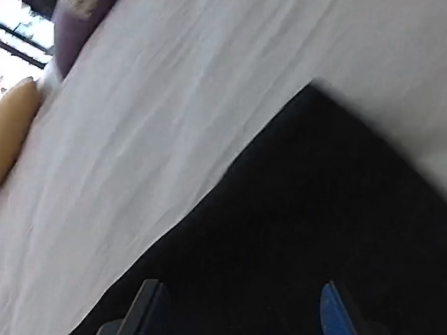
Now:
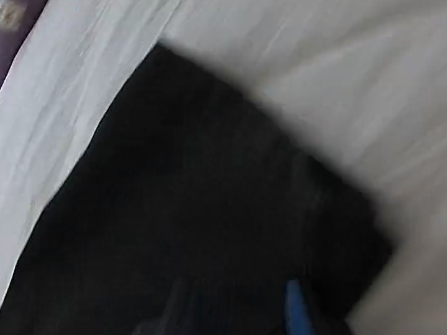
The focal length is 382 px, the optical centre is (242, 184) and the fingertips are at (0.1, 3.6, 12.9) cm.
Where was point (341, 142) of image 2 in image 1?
out of view
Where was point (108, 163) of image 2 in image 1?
[242, 205]
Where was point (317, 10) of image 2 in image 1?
out of view
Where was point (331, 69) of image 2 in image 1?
out of view
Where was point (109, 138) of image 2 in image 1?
[246, 177]
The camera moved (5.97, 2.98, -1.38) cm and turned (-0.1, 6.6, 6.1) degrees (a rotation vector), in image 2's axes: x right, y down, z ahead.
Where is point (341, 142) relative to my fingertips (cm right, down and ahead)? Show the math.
Same point in image 1: out of view, so can't triangulate
Depth ≈ 15.6 cm
Right of the camera ≈ 4.2 cm
Down from the camera ≈ -1.8 cm
From the fingertips = (right, down, depth) − fingertips = (4.2, -1.8, 15.6) − (0.1, 3.6, 12.9) = (4.1, -5.4, 2.7) cm
Between the fingers? no
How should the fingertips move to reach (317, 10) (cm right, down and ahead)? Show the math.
Same point in image 1: out of view, so can't triangulate
Depth ≈ 18.7 cm
Right of the camera ≈ 4.0 cm
Down from the camera ≈ -9.4 cm
From the fingertips = (right, down, depth) − fingertips = (4.0, -9.4, 18.7) − (0.1, 3.6, 12.9) = (3.9, -13.0, 5.8) cm
Between the fingers? no
